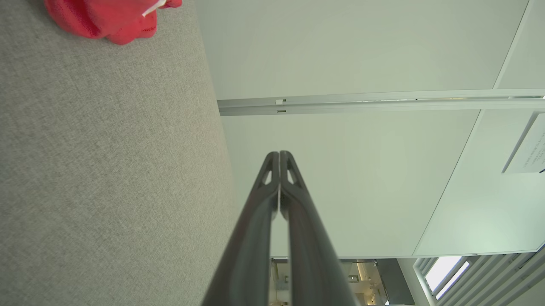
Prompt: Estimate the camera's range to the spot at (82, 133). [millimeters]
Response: 142 millimeters

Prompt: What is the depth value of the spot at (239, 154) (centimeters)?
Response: 89.1 centimeters

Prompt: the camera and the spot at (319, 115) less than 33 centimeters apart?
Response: No

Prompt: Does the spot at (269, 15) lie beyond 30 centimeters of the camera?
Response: Yes

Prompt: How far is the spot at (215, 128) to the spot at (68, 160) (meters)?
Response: 0.260 meters

